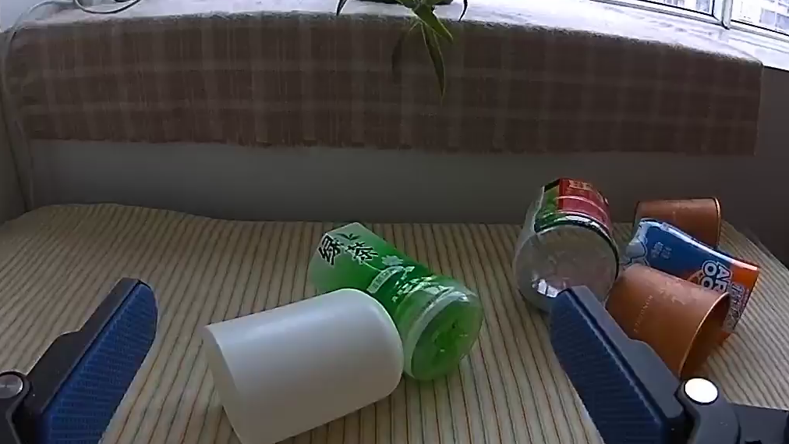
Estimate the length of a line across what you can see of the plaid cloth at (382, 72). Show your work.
Actual size ≈ 13.5 cm
Edges: (380, 148), (384, 6)
Size in pixels = √((384 − 380)² + (148 − 6)²) = 142 px
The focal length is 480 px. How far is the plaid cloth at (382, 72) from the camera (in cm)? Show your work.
Distance = focal length × actual size ÷ size in pixels = 480 × 13.5 ÷ 142 = 45.6 cm
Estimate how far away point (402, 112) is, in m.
0.454
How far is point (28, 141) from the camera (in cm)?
46.2
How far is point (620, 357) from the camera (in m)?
0.073
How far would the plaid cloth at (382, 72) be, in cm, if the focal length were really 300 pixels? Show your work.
Distance = focal length × actual size ÷ size in pixels = 300 × 13.5 ÷ 142 = 28.5 cm
